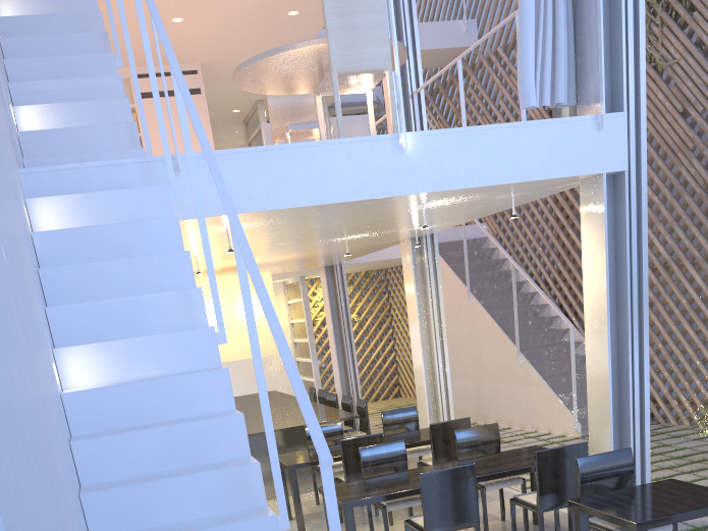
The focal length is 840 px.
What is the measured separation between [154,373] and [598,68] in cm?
176

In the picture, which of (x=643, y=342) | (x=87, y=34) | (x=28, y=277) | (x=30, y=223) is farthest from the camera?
(x=87, y=34)

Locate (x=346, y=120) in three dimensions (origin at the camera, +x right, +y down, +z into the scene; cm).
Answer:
(-3, -60, 438)

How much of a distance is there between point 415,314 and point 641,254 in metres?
1.89

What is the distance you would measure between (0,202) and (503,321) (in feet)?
16.0

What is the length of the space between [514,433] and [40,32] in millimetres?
3502

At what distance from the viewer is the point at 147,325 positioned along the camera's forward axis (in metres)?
2.13

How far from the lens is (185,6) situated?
548 centimetres

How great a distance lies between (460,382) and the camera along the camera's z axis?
650 centimetres

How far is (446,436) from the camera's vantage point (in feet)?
12.2

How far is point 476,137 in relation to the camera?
288 cm

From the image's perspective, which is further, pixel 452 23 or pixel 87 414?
pixel 452 23

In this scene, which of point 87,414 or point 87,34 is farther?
point 87,34

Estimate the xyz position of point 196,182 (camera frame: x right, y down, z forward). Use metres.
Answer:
(-0.35, -0.16, 2.09)

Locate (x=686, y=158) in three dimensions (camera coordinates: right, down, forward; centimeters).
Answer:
(181, -53, 516)

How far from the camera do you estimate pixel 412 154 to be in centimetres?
282

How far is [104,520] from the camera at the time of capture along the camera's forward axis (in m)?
1.63

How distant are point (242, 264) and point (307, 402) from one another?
432mm

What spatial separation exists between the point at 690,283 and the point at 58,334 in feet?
13.2

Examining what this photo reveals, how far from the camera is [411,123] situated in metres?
4.84

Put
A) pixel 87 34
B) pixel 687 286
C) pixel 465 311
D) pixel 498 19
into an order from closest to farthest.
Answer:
1. pixel 87 34
2. pixel 687 286
3. pixel 465 311
4. pixel 498 19

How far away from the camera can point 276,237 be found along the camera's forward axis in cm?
364

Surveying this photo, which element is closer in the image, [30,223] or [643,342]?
[30,223]
